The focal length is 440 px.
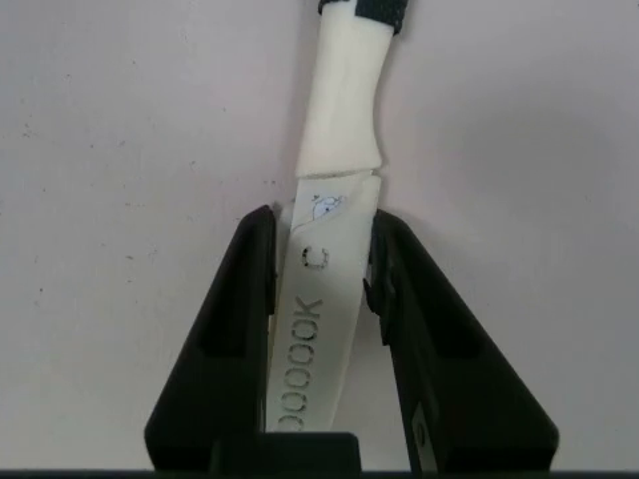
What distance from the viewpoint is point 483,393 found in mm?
73

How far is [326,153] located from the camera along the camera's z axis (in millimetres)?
109

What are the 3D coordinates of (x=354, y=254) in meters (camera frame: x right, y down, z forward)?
(0.009, 0.004, 0.116)

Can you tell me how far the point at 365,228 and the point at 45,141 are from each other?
8.6cm

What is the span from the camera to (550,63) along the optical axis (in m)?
0.12

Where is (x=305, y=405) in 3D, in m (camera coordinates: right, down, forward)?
(-0.004, 0.048, 0.125)

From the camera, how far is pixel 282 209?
116 millimetres

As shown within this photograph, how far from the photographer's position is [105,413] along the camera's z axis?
0.12 m

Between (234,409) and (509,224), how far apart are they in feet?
0.30

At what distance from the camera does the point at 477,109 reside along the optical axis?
0.378ft

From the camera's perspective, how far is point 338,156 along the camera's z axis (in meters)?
0.11

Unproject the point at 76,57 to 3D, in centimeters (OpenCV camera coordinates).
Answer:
(-6.1, -4.6, 10.5)

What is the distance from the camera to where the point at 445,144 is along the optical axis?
0.12 meters

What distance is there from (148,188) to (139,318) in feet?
0.12

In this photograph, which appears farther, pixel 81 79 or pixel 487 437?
pixel 81 79

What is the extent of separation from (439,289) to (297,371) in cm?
5.0

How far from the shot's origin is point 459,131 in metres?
0.12

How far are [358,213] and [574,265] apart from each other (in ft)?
0.21

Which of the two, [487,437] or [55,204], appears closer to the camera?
[487,437]

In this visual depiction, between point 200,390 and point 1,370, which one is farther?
point 1,370

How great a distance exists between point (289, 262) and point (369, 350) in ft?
0.12
